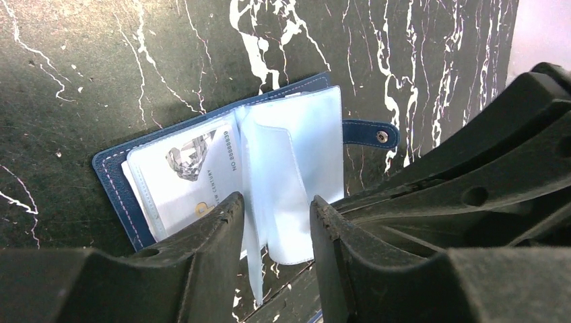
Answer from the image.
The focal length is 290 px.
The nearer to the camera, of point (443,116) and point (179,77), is point (179,77).
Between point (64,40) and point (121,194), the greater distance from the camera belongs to point (121,194).
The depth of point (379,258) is 2.7 in.
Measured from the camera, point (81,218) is 5.3 in away.
